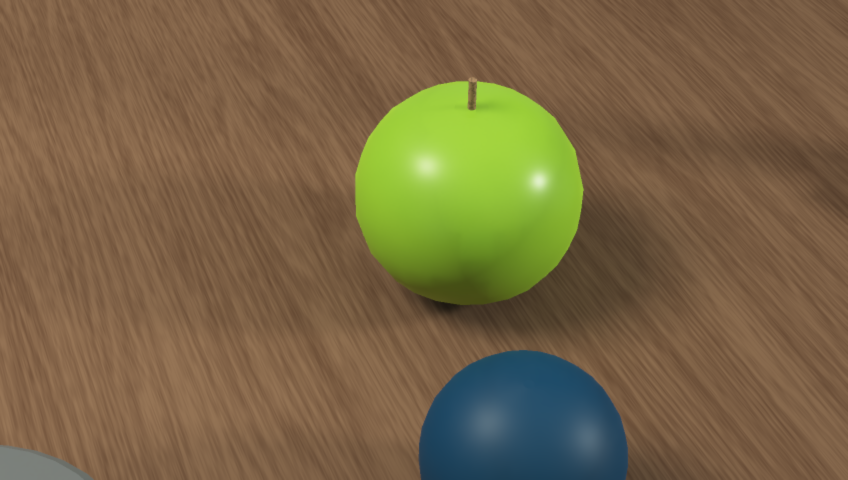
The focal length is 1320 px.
range offset the spot at pixel x=540, y=398 behind the spot at pixel x=8, y=463: 3.1 inches.
range offset the spot at pixel x=233, y=61 behind the spot at pixel x=166, y=308: 4.2 inches.
range offset the spot at pixel x=107, y=100 behind the spot at pixel x=110, y=284: 3.0 inches.
the spot at pixel x=645, y=153 depth from viewpoint: 19.1 inches.
3D distance between the spot at pixel x=110, y=284 and the spot at pixel x=540, y=398: 6.8 inches.
distance the spot at pixel x=233, y=61 to the spot at pixel x=166, y=308: 5.6 inches.
